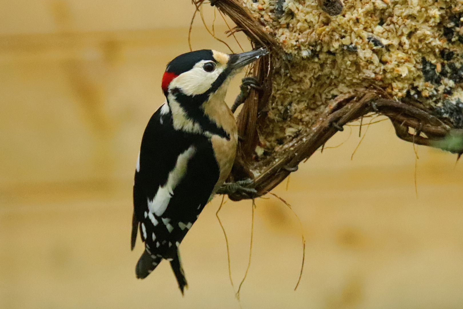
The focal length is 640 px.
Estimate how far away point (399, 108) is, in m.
0.39
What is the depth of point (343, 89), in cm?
40.9
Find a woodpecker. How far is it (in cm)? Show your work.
Location: (184, 154)
Opposite edges: (145, 276), (214, 50)
Apparent span = sqrt((214 - 145)**2 + (276 - 50)**2) = 236 px
Real span ~ 15.7 cm
Depth = focal length * real span / apparent span = 640 * 15.7 / 236 = 42.6 cm
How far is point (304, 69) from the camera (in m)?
0.41
